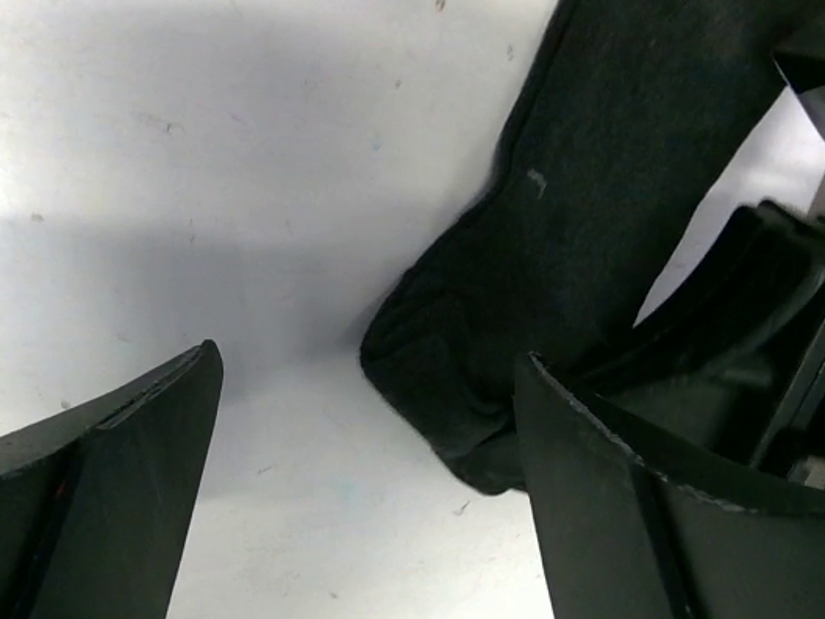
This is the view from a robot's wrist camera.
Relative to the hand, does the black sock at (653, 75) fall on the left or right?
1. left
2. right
2
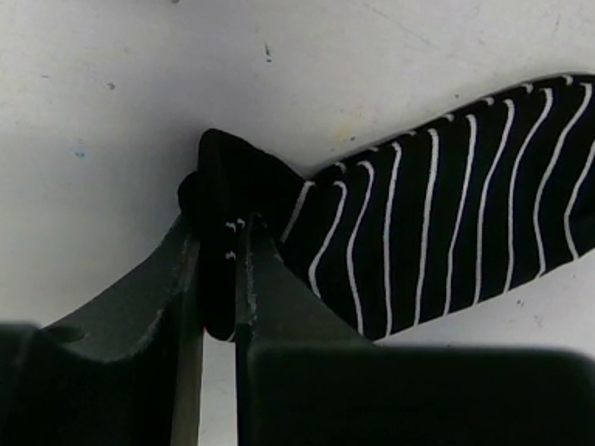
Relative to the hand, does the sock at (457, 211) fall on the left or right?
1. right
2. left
1
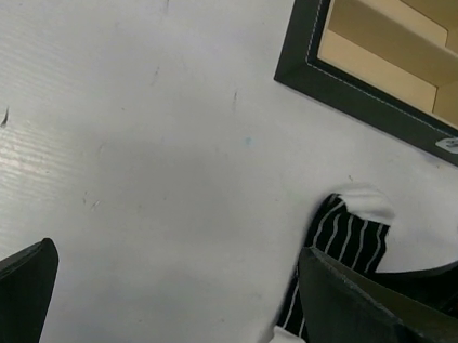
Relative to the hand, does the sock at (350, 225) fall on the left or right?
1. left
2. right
2
